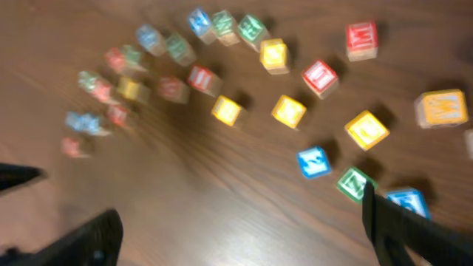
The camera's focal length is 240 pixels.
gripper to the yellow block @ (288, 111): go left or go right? Right.
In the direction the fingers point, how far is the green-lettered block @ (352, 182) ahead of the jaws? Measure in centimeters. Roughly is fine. Approx. 14 centimeters.
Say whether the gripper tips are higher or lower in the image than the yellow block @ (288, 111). Lower.
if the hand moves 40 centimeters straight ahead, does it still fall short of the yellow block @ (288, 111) Nope.
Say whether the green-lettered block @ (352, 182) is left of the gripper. Nope.
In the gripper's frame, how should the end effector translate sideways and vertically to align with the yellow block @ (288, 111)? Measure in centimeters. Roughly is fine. 7 centimeters to the right, 3 centimeters down.
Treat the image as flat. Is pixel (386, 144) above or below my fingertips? Above.
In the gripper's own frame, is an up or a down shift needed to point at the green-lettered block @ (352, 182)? Down.
